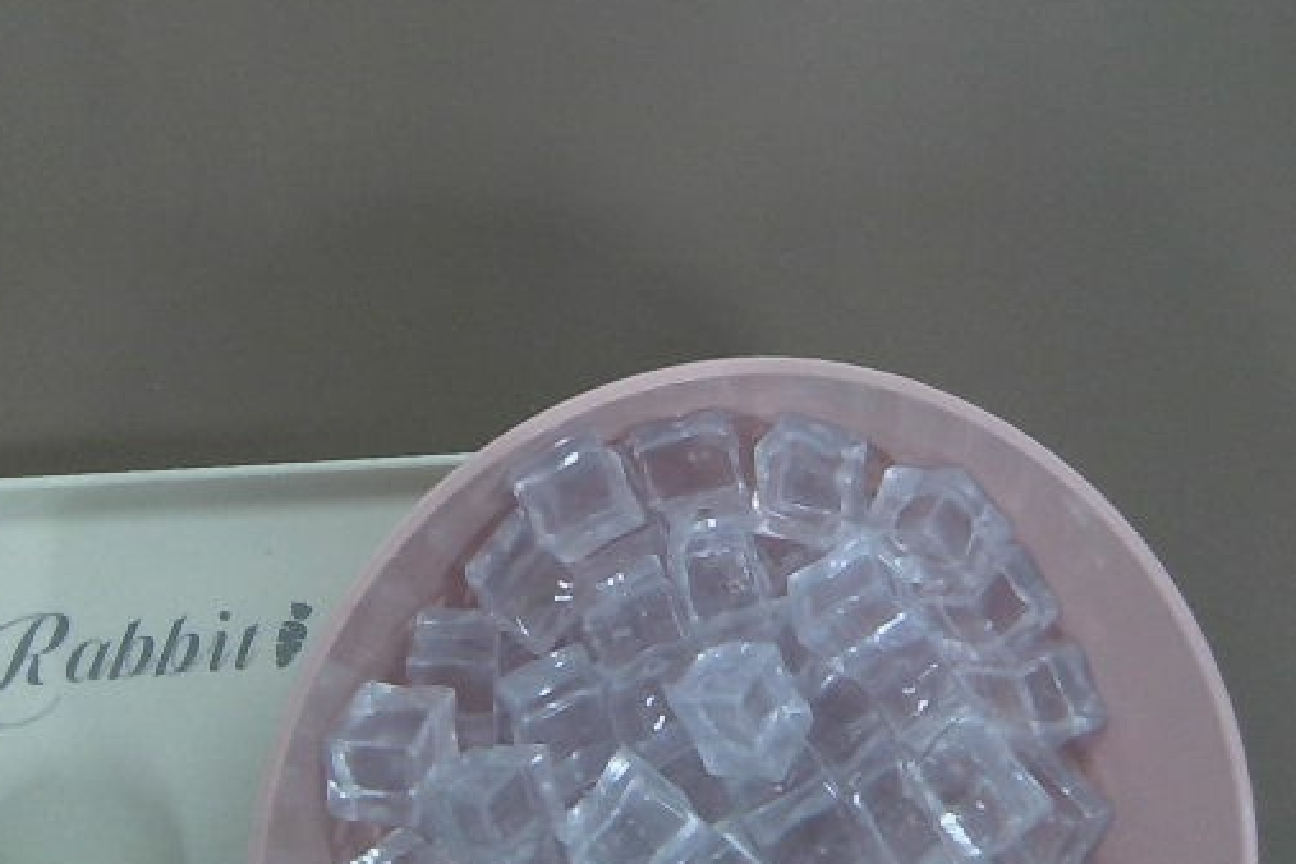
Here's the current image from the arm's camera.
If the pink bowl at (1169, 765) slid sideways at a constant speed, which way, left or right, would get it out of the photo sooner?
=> Right.
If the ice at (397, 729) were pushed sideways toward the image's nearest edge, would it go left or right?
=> Left.
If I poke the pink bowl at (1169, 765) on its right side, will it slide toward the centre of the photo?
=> Yes.
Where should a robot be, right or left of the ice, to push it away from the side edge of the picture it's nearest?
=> Left.
